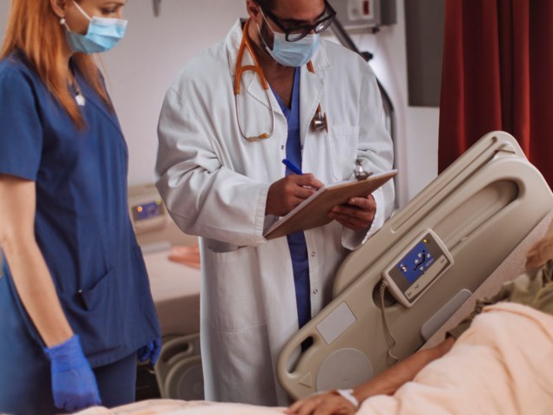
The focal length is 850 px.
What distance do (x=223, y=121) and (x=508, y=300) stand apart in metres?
0.84

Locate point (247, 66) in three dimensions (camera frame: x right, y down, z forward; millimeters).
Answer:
(-74, -364, 2193)

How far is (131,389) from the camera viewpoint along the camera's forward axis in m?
2.12

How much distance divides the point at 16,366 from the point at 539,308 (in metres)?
1.18

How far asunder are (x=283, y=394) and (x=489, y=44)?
1206mm

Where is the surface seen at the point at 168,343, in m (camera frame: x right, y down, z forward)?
(-0.38, 0.48, 2.97)

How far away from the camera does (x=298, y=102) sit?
226 centimetres

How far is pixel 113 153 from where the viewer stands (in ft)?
6.26

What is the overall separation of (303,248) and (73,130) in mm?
733

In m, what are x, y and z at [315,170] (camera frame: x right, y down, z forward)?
(0.10, -0.10, 2.25)

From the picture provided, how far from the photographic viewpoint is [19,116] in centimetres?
173

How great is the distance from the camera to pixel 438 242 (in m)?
2.18

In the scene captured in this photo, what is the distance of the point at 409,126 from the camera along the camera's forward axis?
3437 millimetres

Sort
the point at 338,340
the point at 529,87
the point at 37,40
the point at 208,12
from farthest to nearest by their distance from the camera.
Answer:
the point at 208,12, the point at 529,87, the point at 338,340, the point at 37,40

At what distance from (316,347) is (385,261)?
282mm

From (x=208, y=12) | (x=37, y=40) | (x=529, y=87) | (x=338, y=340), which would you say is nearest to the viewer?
(x=37, y=40)

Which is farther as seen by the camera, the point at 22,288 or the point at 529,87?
the point at 529,87

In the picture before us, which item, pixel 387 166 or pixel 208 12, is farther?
pixel 208 12

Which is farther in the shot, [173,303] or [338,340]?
[173,303]

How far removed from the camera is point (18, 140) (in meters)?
1.71

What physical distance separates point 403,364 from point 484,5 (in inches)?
47.2

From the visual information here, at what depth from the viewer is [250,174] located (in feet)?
7.20

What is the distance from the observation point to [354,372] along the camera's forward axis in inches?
85.3
